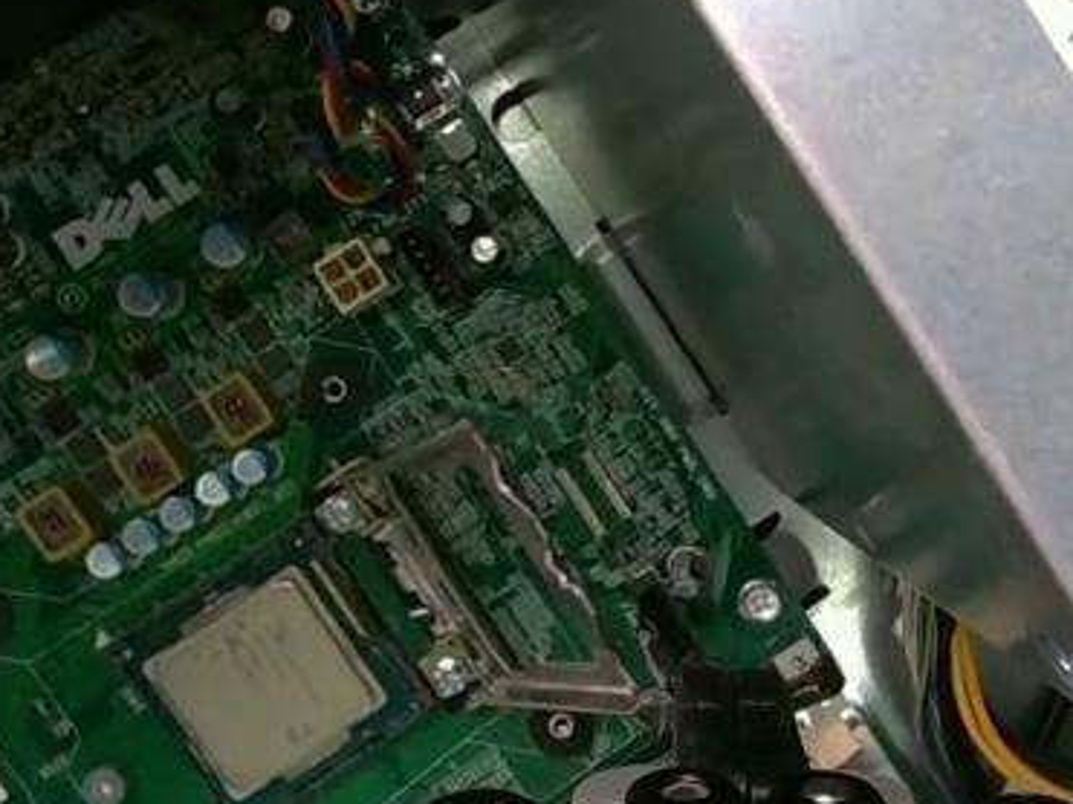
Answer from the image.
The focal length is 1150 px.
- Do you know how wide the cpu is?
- 3.3 cm
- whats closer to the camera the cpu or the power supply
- the power supply
